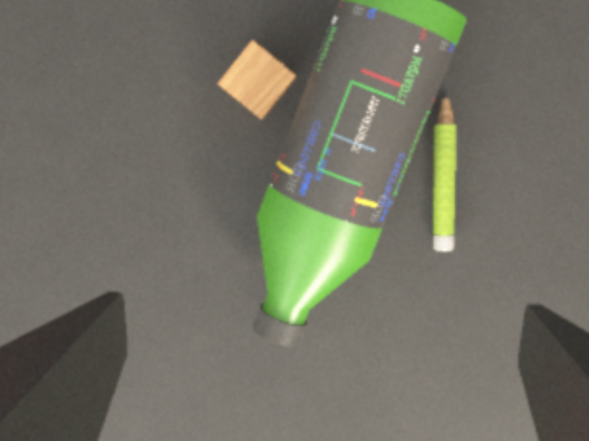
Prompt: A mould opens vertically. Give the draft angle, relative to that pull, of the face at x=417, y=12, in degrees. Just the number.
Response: 81

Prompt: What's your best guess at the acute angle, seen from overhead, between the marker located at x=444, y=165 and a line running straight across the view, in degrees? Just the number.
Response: 89

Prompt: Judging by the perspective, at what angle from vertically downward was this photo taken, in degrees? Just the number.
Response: 11

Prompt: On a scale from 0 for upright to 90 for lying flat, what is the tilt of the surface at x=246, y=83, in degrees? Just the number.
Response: 90

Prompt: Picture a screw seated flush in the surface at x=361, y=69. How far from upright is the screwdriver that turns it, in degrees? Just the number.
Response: 17

